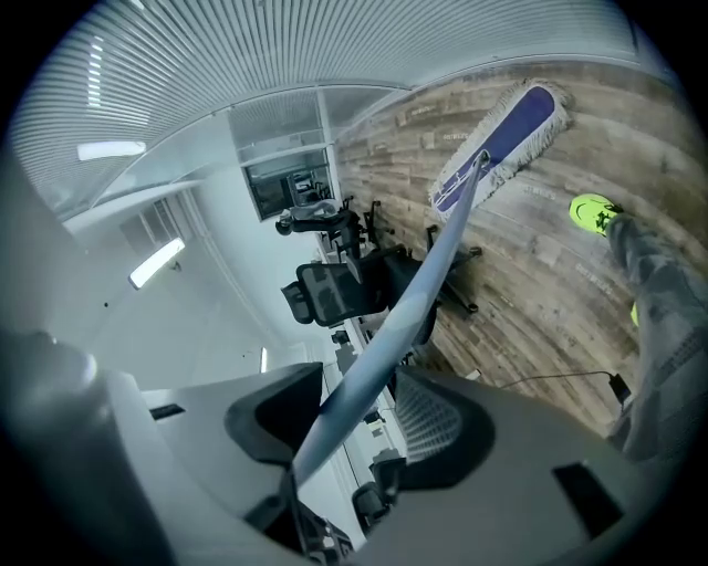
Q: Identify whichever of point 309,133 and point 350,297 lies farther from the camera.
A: point 309,133
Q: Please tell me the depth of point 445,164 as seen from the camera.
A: 0.88 meters
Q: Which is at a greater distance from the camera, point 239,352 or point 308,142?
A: point 239,352
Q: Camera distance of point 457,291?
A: 1.20 meters
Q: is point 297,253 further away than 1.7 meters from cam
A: yep
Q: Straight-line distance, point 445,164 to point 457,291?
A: 0.93 meters
